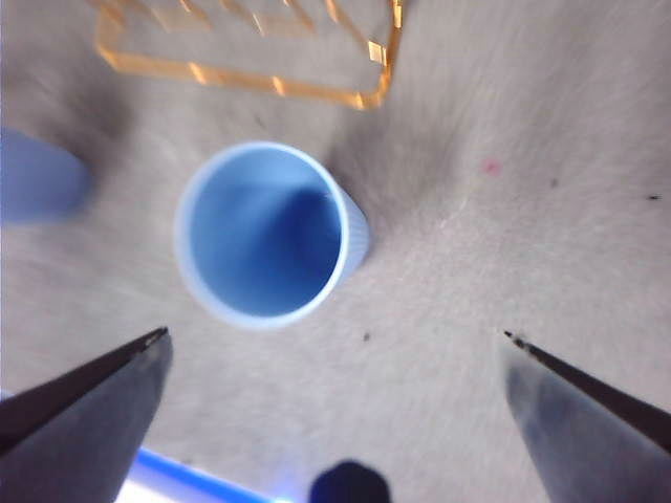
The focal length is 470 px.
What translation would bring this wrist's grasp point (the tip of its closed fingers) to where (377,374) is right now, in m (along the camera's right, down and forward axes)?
(0.021, 0.052, 0.187)

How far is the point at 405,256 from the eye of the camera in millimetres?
304

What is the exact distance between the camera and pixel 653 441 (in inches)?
3.16

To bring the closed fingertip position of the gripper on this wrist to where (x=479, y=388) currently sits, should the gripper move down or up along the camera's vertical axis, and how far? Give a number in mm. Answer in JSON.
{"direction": "down", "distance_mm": 56}

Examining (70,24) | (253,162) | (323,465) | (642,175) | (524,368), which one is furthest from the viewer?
(70,24)

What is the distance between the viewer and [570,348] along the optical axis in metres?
0.279

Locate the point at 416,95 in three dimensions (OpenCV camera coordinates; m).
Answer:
(0.046, -0.098, 0.300)

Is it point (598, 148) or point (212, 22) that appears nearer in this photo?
point (598, 148)

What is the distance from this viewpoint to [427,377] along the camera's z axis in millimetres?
301

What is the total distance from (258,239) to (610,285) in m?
0.205

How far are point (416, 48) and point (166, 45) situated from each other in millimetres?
184

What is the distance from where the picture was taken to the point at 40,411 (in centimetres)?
8.3

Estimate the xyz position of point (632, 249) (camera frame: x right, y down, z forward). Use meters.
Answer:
(0.164, 0.000, 0.270)

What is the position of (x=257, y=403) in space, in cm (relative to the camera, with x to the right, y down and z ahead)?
(-6.1, 10.8, 33.2)

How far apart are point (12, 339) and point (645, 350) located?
456 mm

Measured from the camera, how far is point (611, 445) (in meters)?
0.089

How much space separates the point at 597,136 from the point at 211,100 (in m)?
0.252

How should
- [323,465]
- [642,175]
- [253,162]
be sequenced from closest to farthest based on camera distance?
[253,162]
[642,175]
[323,465]

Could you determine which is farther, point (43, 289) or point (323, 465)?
point (43, 289)

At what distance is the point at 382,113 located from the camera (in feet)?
1.003

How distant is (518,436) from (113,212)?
322 mm

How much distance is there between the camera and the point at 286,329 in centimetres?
32.6

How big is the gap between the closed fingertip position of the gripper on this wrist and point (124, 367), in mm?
53

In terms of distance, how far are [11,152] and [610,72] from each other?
0.366 meters

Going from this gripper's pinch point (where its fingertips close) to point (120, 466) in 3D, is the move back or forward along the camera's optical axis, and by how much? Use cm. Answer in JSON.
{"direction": "back", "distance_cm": 2.0}

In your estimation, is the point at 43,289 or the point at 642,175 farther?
the point at 43,289

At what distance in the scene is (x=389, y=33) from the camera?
30.4cm
